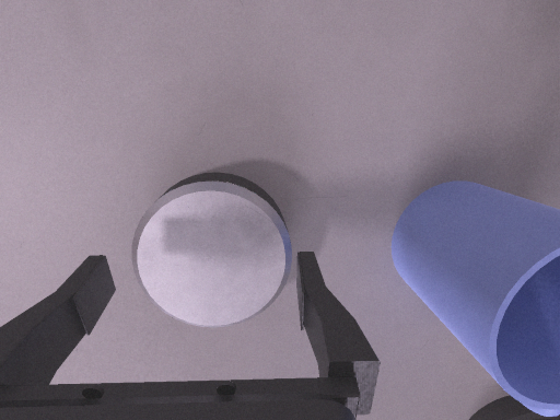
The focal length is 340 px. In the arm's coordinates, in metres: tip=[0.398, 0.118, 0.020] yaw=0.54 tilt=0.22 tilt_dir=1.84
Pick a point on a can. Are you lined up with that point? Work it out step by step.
Can: pixel (212, 251)
Going straight down, the gripper lands at: (212, 243)
Gap right in the picture ≈ 0.000 m
Gap up in the picture ≈ -0.004 m
Picture right, in the arm's axes = (cos(yaw), sin(yaw)) = (cos(0.54), sin(0.54)) = (0.858, 0.514)
Picture up, in the arm's axes = (-sin(yaw), cos(yaw)) = (-0.514, 0.858)
Move = gap right × picture right + gap up × picture up = 0.000 × (0.858, 0.514) + (-0.004) × (-0.514, 0.858) = (0.002, -0.003) m
Goal = tip + move = (0.398, 0.118) + (0.002, -0.003) = (0.400, 0.115) m
Distance to move = √(0.002² + (-0.003)²) = 0.004 m
Lined up (within 0.02 m)? 0.004 < 0.02, so yes
